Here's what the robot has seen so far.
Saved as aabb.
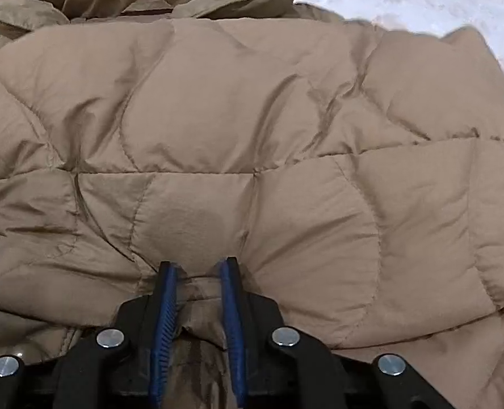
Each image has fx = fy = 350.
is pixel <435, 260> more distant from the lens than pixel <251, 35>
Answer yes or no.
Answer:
no
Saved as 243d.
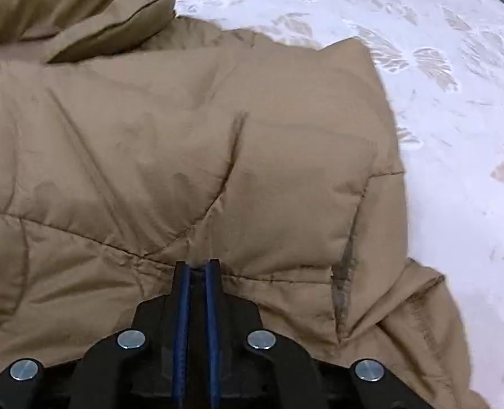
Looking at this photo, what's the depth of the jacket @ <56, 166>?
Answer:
roughly 10.8 cm
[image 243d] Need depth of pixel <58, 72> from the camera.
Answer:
roughly 13.1 cm
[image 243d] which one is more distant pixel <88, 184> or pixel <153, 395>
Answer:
pixel <88, 184>
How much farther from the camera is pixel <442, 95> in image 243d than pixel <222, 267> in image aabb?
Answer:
15.5 cm
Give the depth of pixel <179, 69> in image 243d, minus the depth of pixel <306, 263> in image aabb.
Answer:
5.3 cm
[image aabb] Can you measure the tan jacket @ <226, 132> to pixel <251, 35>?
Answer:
roughly 5.6 cm
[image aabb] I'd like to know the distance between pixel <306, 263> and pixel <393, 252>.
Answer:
roughly 2.7 cm
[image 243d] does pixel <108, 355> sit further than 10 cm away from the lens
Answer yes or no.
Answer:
no
